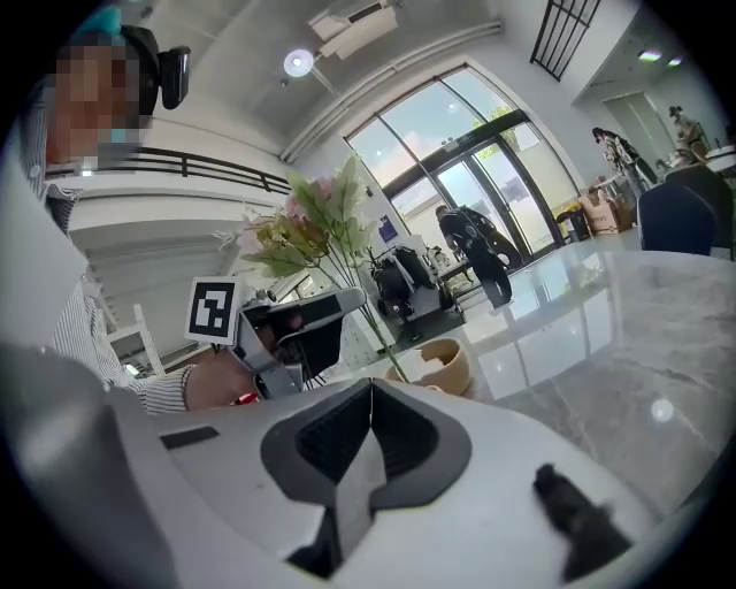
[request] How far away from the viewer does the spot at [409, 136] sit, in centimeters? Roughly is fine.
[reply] around 298 centimeters
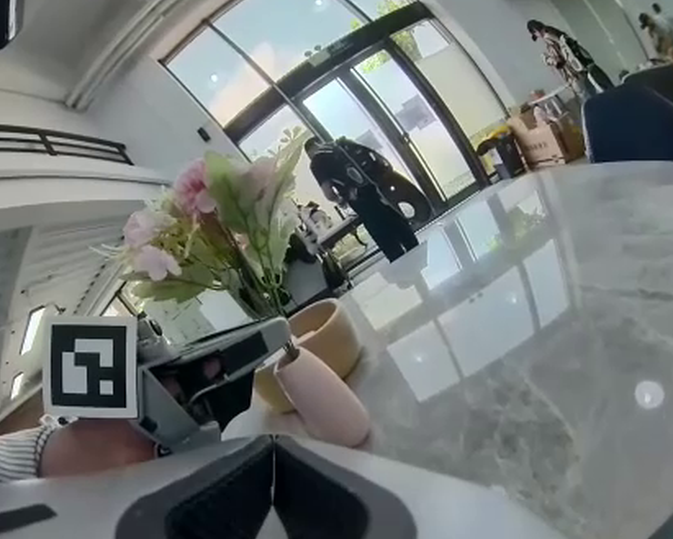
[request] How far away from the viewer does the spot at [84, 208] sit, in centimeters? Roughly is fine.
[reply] around 155 centimeters
